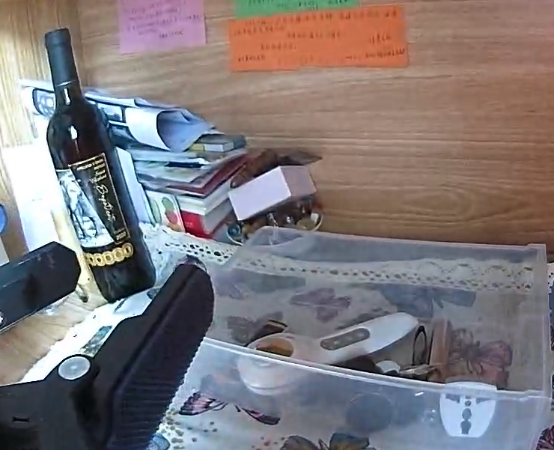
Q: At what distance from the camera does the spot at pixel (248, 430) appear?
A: Approximately 315 millimetres
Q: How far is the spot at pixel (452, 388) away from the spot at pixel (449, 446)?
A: Approximately 66 millimetres
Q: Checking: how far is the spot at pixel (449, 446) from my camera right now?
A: Approximately 263 millimetres
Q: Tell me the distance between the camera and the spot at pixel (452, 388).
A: Approximately 232 millimetres
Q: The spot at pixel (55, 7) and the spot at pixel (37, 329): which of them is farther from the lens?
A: The spot at pixel (55, 7)
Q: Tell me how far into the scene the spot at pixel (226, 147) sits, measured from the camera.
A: Approximately 516 millimetres
